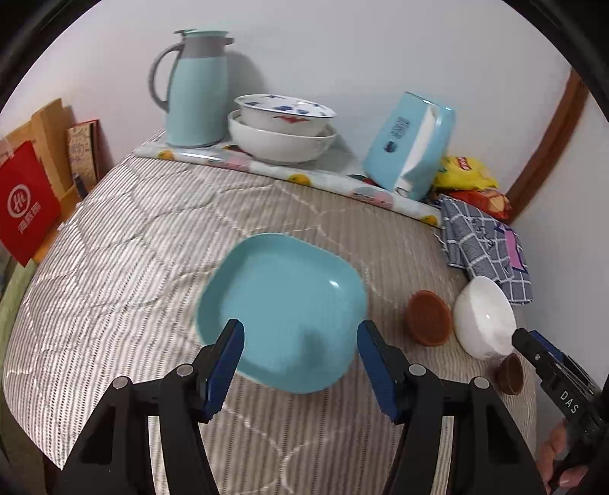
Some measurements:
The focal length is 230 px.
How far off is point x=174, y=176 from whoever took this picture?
about 323 millimetres

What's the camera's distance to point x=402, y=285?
about 295 millimetres

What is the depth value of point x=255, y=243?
about 237 millimetres

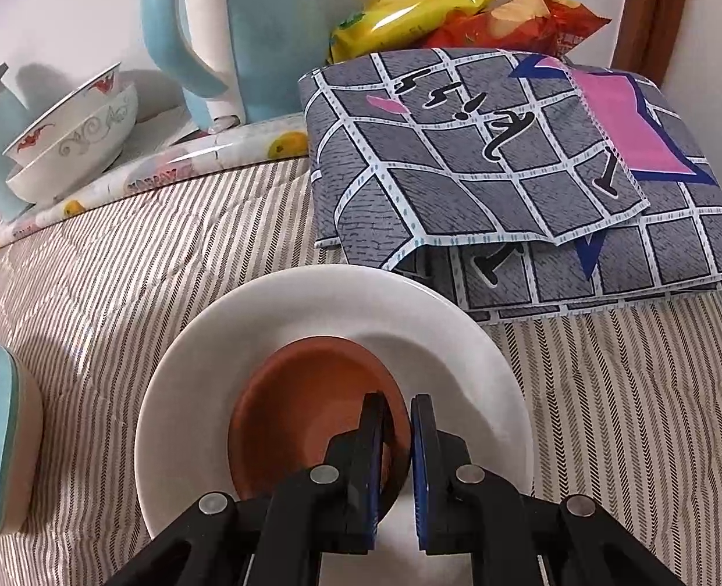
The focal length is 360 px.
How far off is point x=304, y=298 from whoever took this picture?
about 123 millimetres

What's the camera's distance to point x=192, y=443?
about 107 millimetres

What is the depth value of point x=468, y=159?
about 167 millimetres

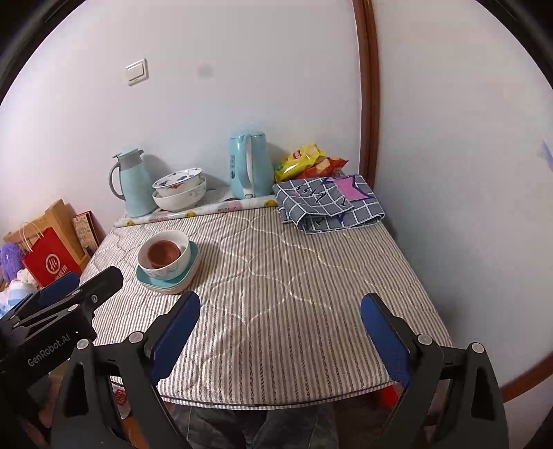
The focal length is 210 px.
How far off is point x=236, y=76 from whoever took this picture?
about 542 millimetres

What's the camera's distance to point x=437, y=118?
about 339 millimetres

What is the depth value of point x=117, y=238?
about 559 millimetres

